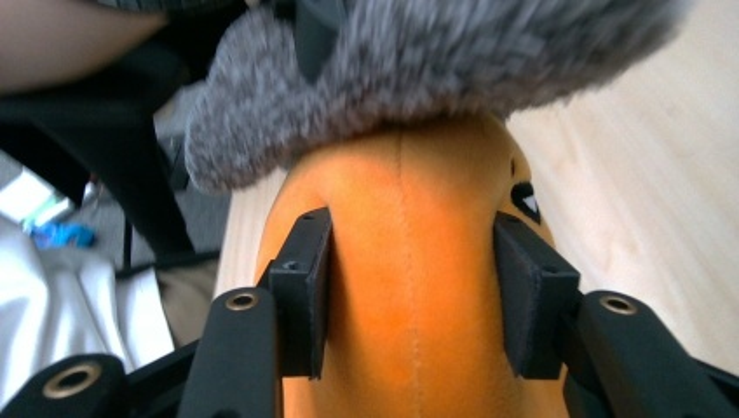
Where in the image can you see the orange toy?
(410, 216)

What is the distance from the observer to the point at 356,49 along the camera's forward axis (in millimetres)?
85

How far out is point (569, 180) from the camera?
0.26m

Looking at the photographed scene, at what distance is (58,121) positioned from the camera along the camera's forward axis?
31.9cm

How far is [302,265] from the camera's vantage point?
72mm

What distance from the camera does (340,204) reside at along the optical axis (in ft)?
0.29

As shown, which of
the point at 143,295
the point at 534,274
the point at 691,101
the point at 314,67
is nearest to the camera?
the point at 534,274

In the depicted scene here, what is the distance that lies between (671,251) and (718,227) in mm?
36

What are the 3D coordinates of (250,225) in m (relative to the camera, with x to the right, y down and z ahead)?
(-0.086, 0.012, 0.272)

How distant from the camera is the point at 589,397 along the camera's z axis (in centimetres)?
6.2

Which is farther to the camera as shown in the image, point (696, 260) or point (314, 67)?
point (696, 260)

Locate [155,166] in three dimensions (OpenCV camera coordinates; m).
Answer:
(-0.238, -0.047, 0.420)

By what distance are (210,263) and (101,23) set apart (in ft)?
0.73

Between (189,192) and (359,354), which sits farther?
(189,192)

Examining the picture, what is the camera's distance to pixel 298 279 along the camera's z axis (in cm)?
7.0

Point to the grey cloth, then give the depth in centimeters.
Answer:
(436, 60), 8.2 centimeters

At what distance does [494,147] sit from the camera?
98 millimetres

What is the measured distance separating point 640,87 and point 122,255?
4.169 ft

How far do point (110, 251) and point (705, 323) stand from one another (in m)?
1.33
